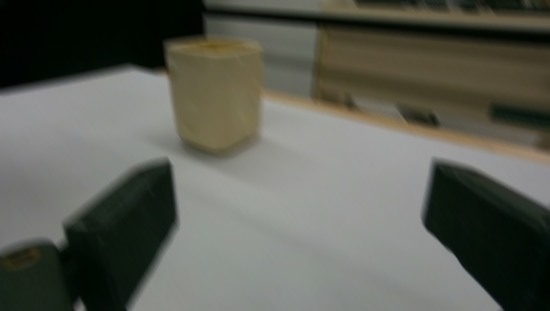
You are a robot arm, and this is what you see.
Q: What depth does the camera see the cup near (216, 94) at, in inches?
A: about 10.7 inches
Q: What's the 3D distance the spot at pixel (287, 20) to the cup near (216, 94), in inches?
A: about 41.5 inches
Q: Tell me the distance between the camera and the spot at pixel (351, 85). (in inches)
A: about 57.5 inches
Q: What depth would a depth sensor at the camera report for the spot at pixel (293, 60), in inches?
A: about 60.0 inches
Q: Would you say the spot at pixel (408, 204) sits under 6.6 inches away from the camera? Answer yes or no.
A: no
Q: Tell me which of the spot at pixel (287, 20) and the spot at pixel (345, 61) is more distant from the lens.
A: the spot at pixel (345, 61)
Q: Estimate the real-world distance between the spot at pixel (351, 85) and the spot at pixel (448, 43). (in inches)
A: about 17.6 inches
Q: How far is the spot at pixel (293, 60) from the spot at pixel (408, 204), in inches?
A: about 54.8 inches
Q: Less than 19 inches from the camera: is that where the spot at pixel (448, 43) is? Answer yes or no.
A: no
